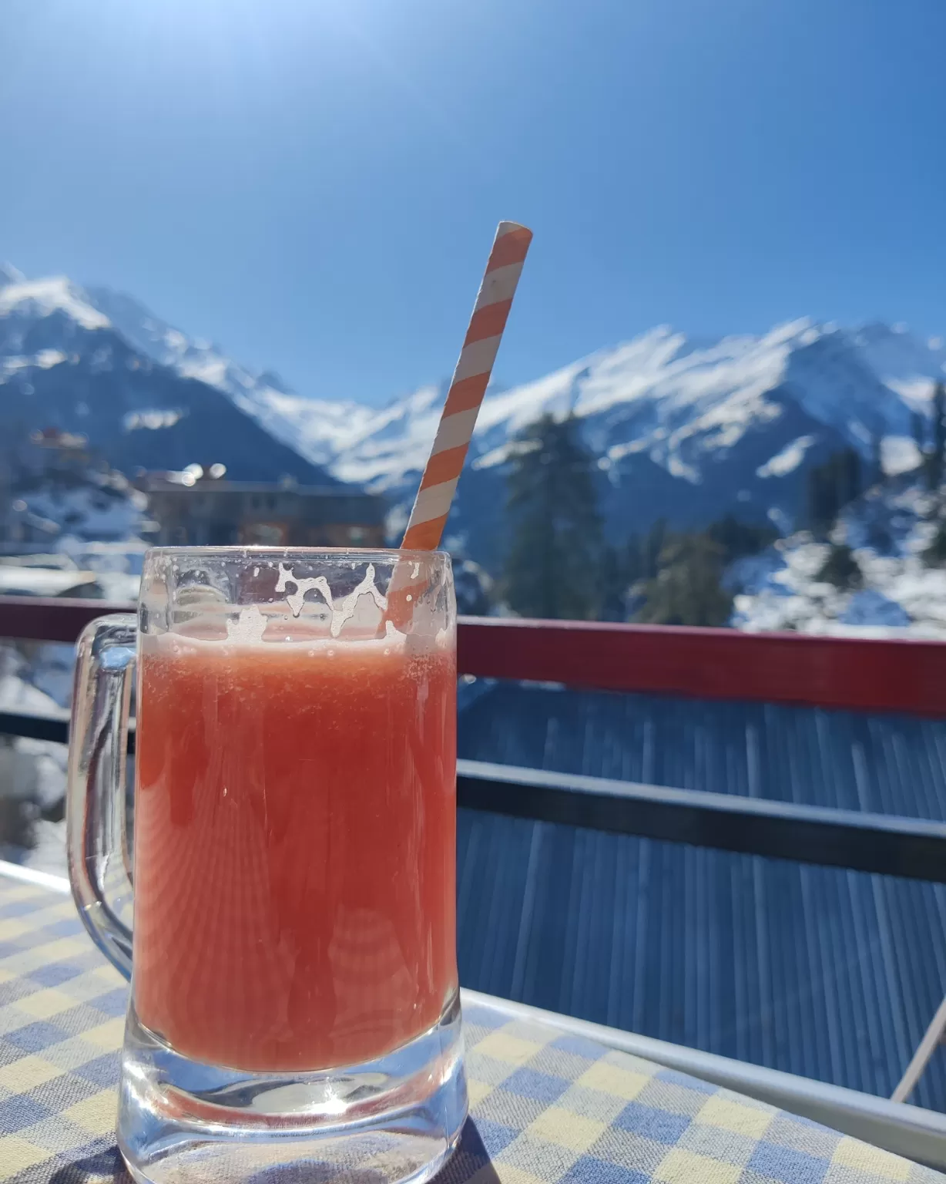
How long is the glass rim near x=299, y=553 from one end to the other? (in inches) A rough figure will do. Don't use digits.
three inches
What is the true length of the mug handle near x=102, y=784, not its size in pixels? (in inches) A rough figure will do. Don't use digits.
four inches
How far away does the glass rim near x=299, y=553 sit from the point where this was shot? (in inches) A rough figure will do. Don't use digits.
ten inches
